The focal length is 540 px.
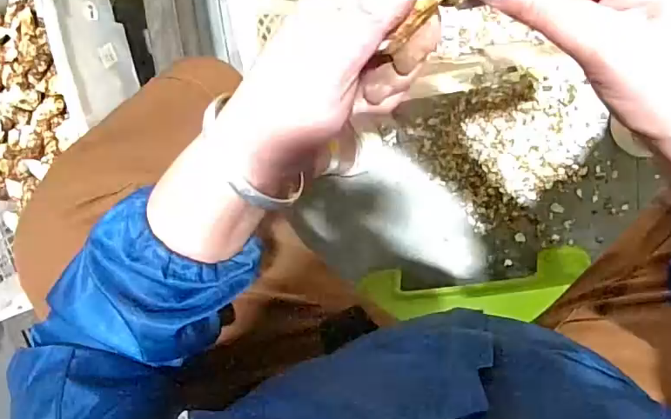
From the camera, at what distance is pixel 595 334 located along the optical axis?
356 millimetres

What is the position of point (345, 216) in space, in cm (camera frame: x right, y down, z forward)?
(1.6, 1.1, 85.3)

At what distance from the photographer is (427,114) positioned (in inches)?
30.03

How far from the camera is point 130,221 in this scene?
0.28 meters

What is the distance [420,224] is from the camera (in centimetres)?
82.3

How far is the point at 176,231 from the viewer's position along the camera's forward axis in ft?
0.89

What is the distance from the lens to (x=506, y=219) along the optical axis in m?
0.77

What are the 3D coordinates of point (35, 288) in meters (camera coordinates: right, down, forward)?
(-0.245, 0.049, 0.380)

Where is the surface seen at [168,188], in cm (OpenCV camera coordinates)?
(-8.7, -1.3, 27.0)

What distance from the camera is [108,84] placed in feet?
1.95

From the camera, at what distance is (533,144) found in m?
0.73

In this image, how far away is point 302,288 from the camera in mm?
435
